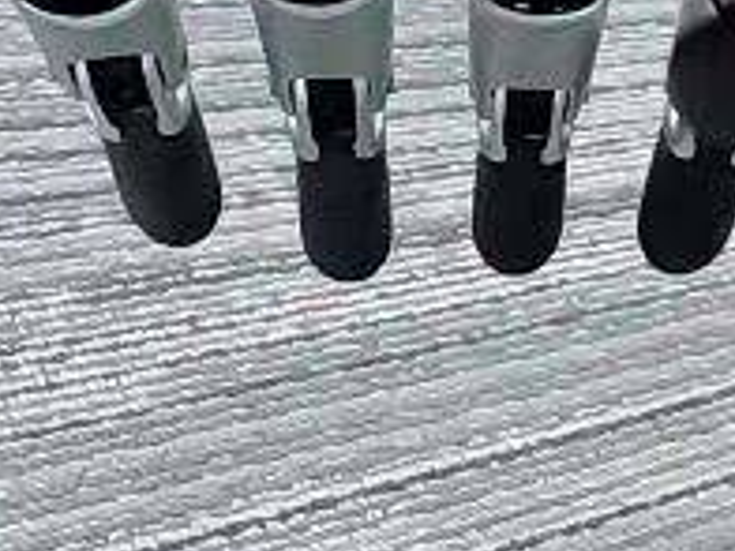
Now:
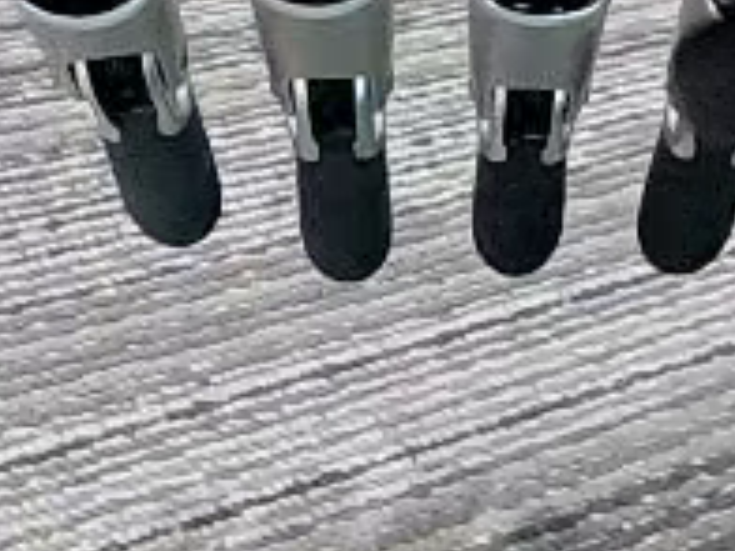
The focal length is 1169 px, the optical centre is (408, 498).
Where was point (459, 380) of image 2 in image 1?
out of view
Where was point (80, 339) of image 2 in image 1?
out of view
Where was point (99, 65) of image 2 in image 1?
on the gripper
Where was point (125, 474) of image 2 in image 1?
out of view
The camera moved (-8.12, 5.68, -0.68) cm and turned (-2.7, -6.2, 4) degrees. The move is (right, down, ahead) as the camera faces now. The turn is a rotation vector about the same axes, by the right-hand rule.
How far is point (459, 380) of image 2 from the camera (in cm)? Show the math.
Match in image 1: out of view, so can't triangulate
Estimated depth ≈ 25.7 cm
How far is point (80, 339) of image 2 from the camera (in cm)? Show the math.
Match in image 1: out of view, so can't triangulate
Estimated depth ≈ 25.1 cm
